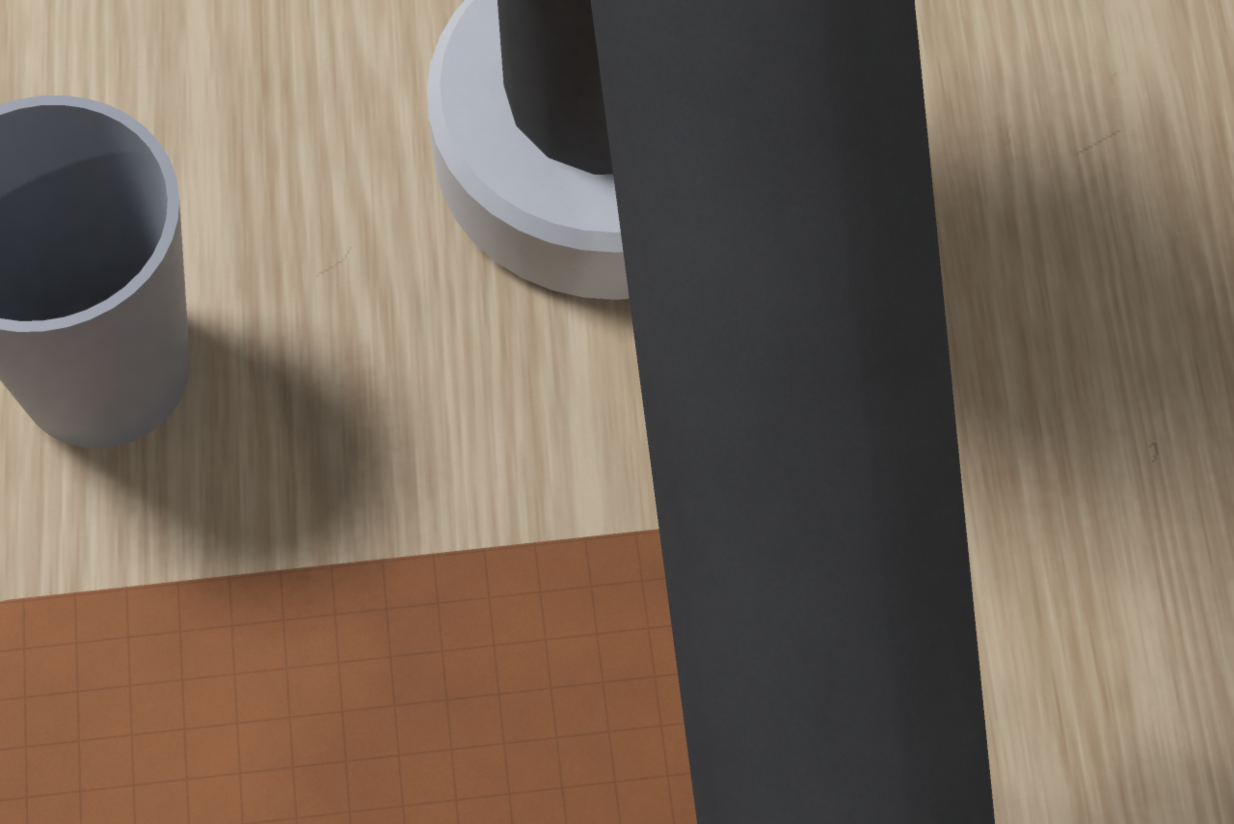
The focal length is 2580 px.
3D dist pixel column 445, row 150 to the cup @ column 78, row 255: 10.7 centimetres.
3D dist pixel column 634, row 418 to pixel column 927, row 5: 16.7 centimetres.
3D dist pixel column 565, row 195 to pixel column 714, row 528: 23.2 centimetres.
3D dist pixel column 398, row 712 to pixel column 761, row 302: 24.1 centimetres.
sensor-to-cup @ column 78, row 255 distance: 72.3 centimetres.
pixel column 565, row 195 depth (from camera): 71.9 centimetres.
